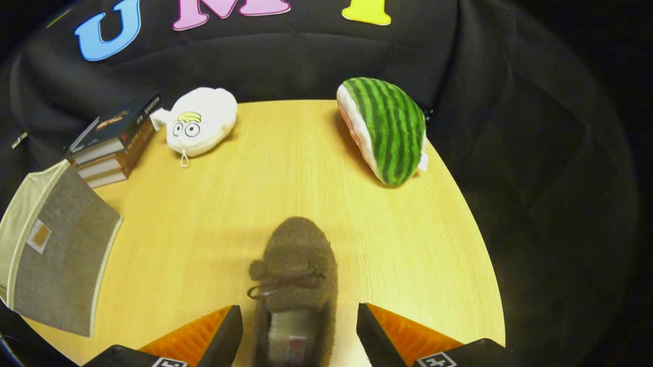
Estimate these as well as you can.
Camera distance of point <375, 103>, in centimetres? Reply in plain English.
From the viewpoint of this photo, point <375, 103> is 37.3cm away.
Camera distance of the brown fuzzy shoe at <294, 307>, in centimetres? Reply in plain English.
From the viewpoint of this photo, the brown fuzzy shoe at <294, 307> is 18.5cm away.
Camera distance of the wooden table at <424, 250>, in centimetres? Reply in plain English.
From the viewpoint of this photo, the wooden table at <424, 250> is 29.9cm away.
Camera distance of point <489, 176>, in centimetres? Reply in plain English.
From the viewpoint of this photo, point <489, 176> is 62.8cm away.
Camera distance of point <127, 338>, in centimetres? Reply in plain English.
From the viewpoint of this photo, point <127, 338> is 15.9cm away.
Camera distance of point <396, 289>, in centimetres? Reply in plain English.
From the viewpoint of this photo, point <396, 289> is 25.4cm away.
